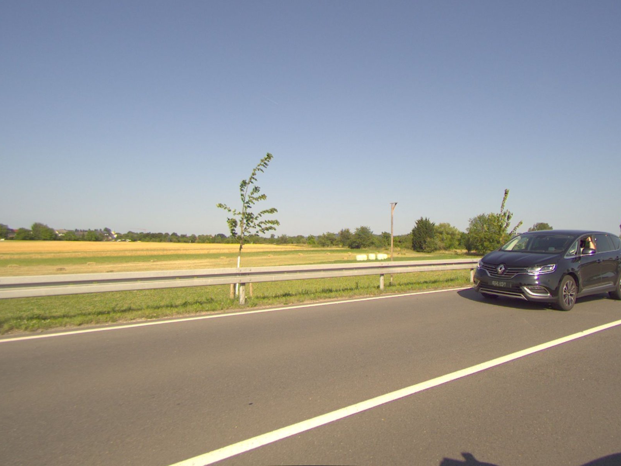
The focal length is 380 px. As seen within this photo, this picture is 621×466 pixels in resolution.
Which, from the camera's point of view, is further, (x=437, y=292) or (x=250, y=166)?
(x=250, y=166)

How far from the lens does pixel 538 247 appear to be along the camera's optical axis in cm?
1053

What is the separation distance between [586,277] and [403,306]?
4.45 meters

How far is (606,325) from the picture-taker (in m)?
6.32

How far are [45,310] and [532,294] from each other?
2109 centimetres

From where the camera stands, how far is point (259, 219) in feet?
38.4

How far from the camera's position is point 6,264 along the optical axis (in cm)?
4571

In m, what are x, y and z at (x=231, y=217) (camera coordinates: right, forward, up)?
(-2.20, 10.61, 0.41)

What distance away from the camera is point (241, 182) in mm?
11145

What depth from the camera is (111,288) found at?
21.2 feet

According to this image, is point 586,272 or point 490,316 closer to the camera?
point 490,316

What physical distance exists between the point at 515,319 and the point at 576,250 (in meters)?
2.92

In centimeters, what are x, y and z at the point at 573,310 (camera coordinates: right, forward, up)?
(531, 765, -150)

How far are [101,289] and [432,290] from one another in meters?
7.43

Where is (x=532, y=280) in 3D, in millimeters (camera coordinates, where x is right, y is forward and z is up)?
(4836, 8262, -993)

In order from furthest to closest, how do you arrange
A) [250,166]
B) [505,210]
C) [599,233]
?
[505,210] > [250,166] > [599,233]

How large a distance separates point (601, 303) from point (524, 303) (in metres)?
1.95

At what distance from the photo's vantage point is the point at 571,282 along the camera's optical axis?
826 centimetres

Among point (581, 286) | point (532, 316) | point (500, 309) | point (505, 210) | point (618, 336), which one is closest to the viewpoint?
point (618, 336)

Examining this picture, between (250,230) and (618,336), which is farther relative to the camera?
(250,230)

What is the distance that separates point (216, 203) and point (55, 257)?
198 feet

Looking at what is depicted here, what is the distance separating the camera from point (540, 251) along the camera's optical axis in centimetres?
852

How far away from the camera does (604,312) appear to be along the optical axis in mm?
7437
